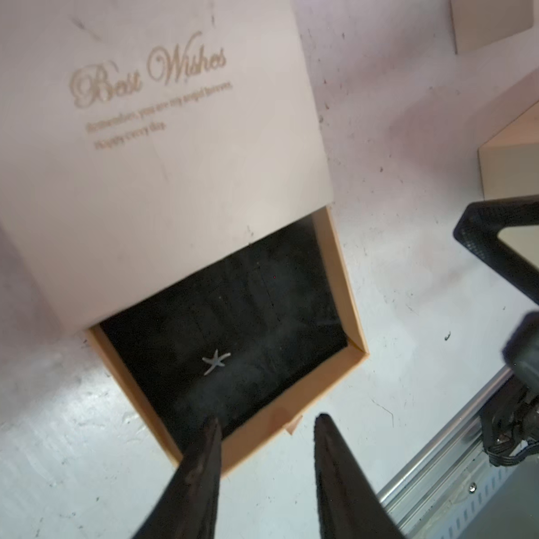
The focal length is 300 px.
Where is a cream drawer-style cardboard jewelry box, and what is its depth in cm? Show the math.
Pixel: (127, 124)
Opposite edges: (19, 251), (305, 70)
Size in pixels = √((305 − 19)² + (251 − 70)²) = 338 px
Actual size ≈ 9.2 cm
Distance from the camera = focal length × actual size ÷ size in pixels = 300 × 9.2 ÷ 338 = 8.2 cm
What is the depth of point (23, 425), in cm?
10.9
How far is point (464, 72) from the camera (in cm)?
17.2
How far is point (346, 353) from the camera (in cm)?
14.4
